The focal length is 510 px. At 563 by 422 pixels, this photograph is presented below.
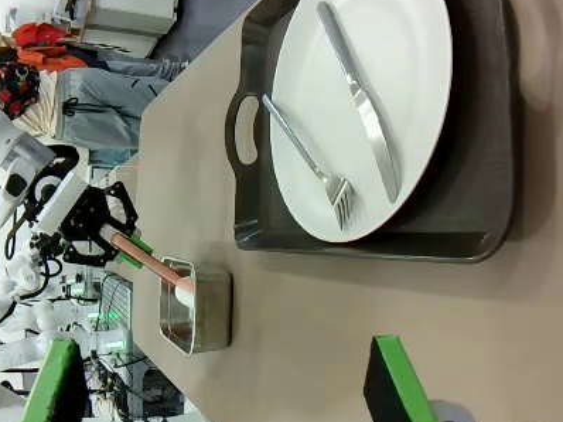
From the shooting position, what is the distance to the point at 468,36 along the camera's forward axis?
0.326 metres

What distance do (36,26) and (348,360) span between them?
4078 millimetres

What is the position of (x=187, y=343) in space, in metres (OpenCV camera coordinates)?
(-0.135, 0.192, 0.719)

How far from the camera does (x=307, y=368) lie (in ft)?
1.619

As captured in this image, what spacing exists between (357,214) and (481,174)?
0.118 meters

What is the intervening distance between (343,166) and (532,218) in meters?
0.191

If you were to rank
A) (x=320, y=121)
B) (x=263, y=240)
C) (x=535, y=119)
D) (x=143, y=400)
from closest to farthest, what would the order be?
(x=535, y=119) → (x=320, y=121) → (x=263, y=240) → (x=143, y=400)

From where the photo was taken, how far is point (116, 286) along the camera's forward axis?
2.450m

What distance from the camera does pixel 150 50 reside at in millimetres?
4538

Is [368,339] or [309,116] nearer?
[368,339]

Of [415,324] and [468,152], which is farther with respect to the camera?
[415,324]

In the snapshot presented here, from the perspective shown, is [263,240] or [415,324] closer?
[415,324]

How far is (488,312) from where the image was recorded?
30.5 centimetres

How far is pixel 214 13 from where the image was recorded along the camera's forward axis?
329.0cm

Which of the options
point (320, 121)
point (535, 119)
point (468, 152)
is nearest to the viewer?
point (535, 119)

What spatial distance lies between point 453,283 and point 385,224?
0.276ft

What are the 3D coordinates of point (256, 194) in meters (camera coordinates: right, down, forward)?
(-0.029, -0.019, 0.601)

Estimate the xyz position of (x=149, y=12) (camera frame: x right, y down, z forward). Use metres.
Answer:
(-1.031, -1.589, 3.778)

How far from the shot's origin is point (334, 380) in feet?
1.483

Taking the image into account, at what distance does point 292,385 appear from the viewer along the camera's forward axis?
0.516 m

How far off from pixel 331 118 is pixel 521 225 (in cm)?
21.9

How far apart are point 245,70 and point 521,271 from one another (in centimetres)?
43.0

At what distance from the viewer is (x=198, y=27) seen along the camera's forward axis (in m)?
3.583
